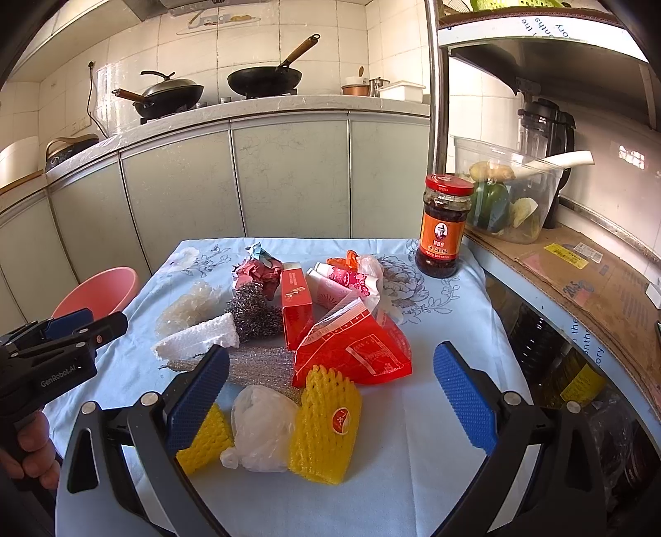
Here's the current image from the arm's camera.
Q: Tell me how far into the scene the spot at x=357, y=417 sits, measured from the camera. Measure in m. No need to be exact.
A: About 0.16 metres from the camera.
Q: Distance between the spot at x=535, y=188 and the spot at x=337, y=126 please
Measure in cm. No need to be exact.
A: 65 centimetres
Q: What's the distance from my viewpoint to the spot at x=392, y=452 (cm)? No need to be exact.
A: Around 15 centimetres.
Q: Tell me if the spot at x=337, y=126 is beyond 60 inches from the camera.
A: Nope
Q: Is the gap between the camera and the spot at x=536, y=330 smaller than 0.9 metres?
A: Yep
